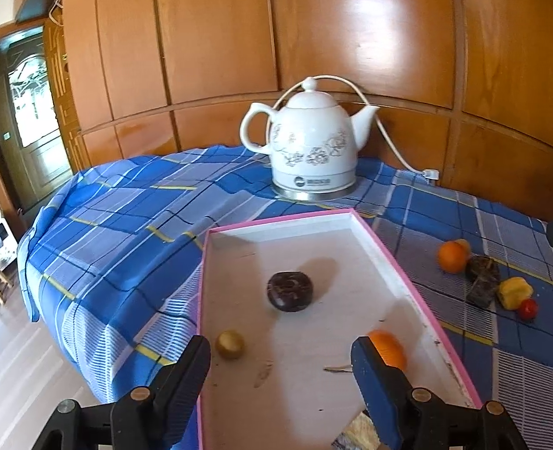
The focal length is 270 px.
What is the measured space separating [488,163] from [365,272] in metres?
0.411

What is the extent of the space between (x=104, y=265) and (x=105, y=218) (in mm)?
199

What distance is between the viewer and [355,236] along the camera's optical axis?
330mm

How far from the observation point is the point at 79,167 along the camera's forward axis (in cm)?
199.6

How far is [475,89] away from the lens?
0.364 m

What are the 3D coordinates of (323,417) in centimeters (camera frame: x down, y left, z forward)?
(13.2, -3.3, 15.1)

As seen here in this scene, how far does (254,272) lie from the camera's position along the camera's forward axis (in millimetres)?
290

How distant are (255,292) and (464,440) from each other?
23.3 cm

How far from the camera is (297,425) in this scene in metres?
0.148

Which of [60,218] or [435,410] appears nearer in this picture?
[435,410]

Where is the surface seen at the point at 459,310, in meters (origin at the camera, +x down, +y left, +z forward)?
(0.080, -0.190, 0.221)

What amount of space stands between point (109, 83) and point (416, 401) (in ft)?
3.903

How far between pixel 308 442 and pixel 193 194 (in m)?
0.417

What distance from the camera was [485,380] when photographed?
15.0 cm

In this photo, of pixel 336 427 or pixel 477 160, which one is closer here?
pixel 336 427

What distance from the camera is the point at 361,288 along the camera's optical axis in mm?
257

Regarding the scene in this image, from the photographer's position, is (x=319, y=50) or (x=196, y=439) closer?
(x=196, y=439)

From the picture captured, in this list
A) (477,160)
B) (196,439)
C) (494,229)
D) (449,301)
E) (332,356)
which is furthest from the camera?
(477,160)

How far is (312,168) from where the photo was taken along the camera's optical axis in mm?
406

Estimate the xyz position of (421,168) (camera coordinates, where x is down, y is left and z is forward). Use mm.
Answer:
(-131, -304, 508)

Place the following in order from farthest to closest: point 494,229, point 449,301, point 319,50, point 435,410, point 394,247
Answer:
point 319,50 → point 494,229 → point 394,247 → point 449,301 → point 435,410

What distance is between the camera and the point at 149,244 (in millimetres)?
355

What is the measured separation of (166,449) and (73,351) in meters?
0.326
